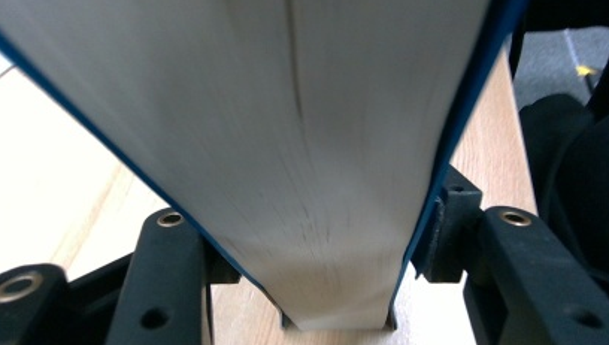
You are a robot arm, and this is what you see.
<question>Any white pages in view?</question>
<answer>Yes.</answer>
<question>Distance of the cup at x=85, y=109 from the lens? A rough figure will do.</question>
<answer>No cup visible.</answer>
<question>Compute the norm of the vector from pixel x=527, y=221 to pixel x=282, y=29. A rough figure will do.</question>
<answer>7 centimeters.</answer>
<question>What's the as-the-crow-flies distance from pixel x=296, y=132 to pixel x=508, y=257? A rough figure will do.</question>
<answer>5 centimeters.</answer>
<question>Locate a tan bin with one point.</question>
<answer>Tan bin not found.</answer>
